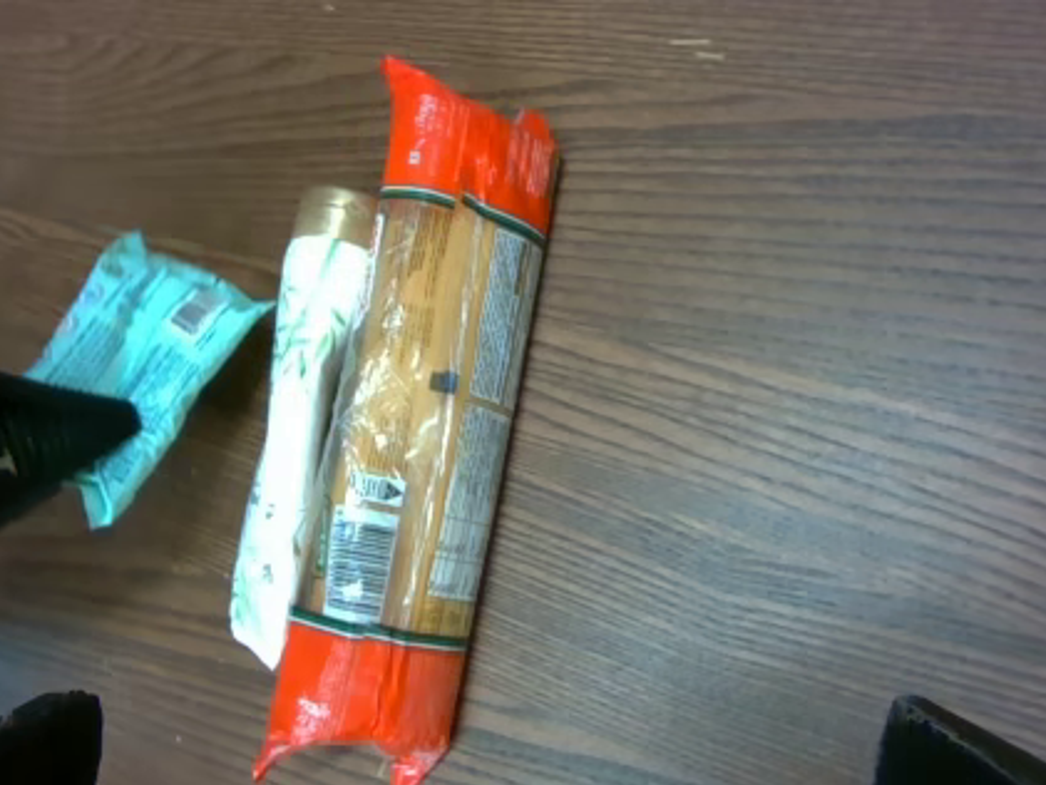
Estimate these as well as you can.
### After a 180-degree roll of the camera about its lens axis, is the barcode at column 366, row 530 pictured to the right or left of the teal pouch?
left

### When the barcode is spotted after the teal pouch during a straight side-to-side glance across the photo, toward which side, left or right, is the glance moving?
right

